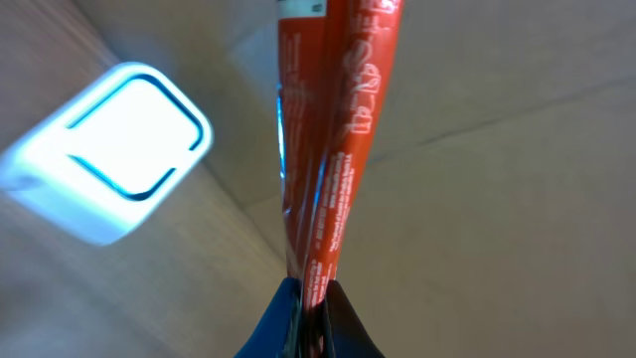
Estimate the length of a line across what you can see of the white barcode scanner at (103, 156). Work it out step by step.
True size: about 14.9 cm
Edges: (44, 216), (174, 86)
Size in the image = sqrt((174 - 44)^2 + (216 - 86)^2) = 184 px
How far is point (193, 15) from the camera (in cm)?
29.7
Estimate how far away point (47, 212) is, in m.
0.25
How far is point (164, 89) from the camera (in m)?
0.29
